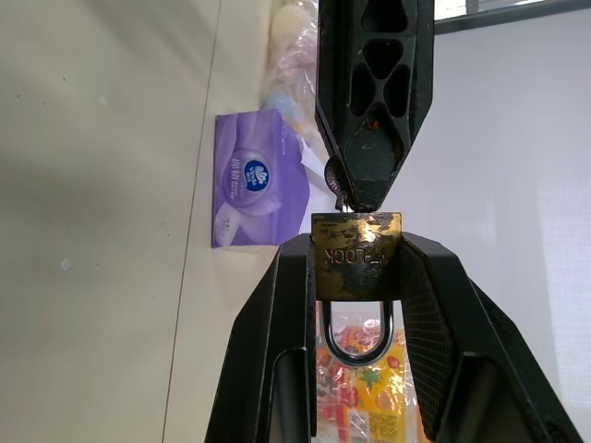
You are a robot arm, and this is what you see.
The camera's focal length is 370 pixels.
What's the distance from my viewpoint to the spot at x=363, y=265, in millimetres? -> 97mm
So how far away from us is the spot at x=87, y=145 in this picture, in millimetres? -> 206mm
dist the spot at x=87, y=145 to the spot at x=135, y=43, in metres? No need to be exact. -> 0.09m
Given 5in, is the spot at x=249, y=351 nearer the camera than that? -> Yes
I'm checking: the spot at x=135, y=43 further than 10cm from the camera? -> Yes
